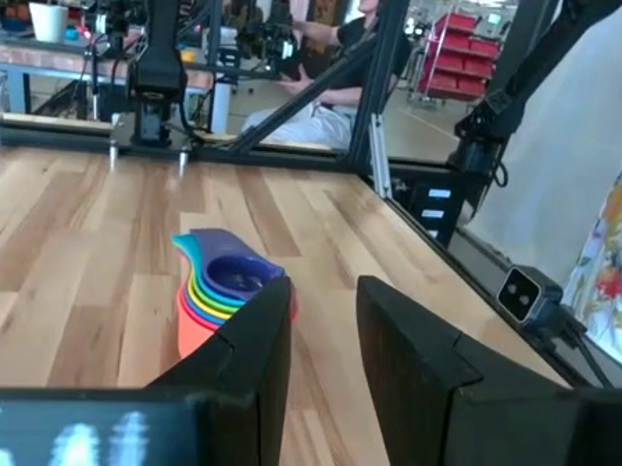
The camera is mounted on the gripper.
Question: In the photo, does the cups near [227, 290] appear to the left of the hand?
[a] No
[b] Yes
Answer: [b] Yes

Question: how far forward must the claw go to be level with the cups near [227, 290]
[a] 4.3 centimetres
[b] 16.7 centimetres
[c] 8.5 centimetres
Answer: [b] 16.7 centimetres

